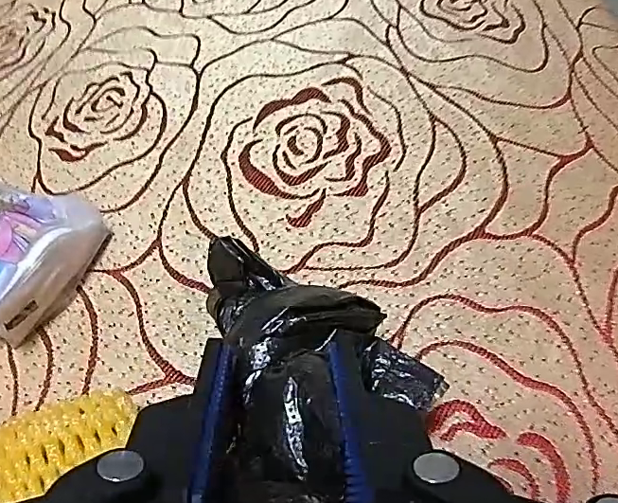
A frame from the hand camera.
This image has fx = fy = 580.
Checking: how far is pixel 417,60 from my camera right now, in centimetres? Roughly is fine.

25 centimetres.

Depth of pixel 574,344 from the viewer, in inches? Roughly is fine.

6 inches.

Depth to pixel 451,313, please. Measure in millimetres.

165 millimetres.

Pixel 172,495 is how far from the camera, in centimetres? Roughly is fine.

8 centimetres.

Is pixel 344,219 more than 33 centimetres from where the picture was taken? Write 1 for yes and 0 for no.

0

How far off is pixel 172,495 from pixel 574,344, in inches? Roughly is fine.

5 inches.

